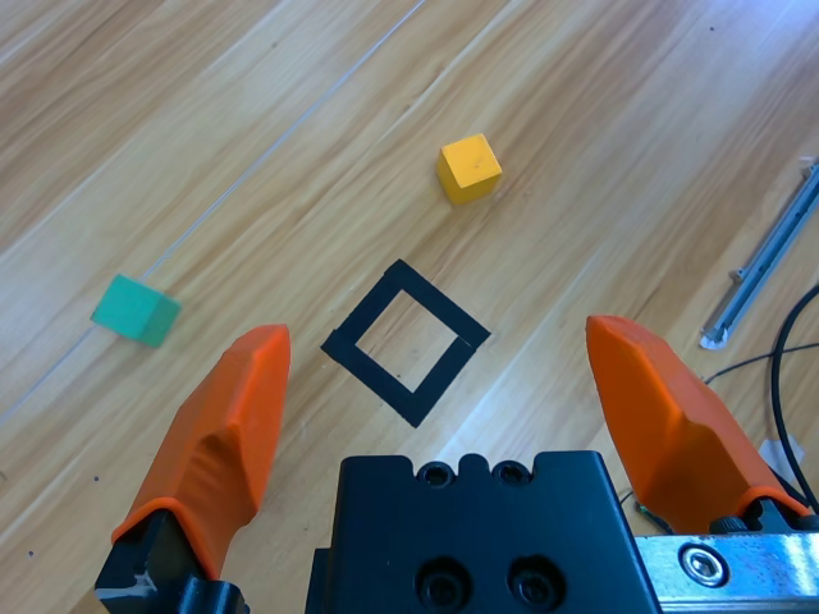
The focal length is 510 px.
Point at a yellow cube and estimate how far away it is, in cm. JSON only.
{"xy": [469, 168], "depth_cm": 41.9}
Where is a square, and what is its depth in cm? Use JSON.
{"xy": [380, 380], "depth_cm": 41.6}
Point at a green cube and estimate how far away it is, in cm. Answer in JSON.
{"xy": [135, 311], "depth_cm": 37.7}
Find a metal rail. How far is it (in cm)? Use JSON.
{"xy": [767, 262], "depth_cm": 44.3}
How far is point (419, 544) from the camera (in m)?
0.068
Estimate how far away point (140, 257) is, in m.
0.427
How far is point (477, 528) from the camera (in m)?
0.069
